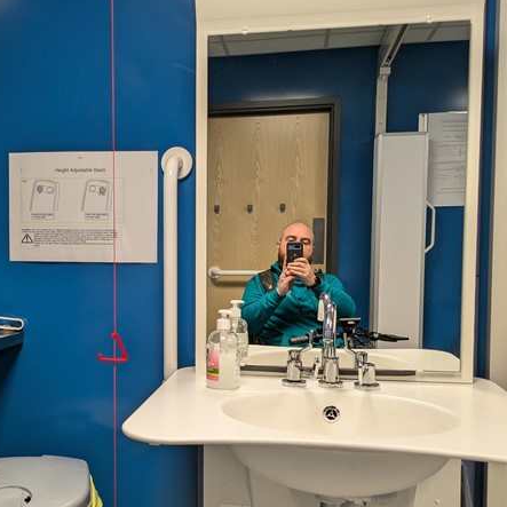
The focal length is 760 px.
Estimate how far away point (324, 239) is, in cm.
152.1
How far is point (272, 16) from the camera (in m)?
1.513
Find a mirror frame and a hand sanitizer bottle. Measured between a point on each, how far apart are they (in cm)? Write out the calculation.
Mirror frame: at (346, 14), depth ≈ 148.5 cm
Hand sanitizer bottle: at (223, 355), depth ≈ 144.3 cm
Gap across the image ≈ 70.3 cm
Depth gap = 148.5 - 144.3 = 4.2 cm
Distance = √(gap across the image² + depth gap²) = √(70.3² + 4.2²) = 70.4 cm
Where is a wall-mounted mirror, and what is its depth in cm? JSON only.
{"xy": [347, 149], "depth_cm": 150.5}
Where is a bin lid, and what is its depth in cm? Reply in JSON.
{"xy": [8, 496], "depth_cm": 138.3}
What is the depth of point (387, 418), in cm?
138.7
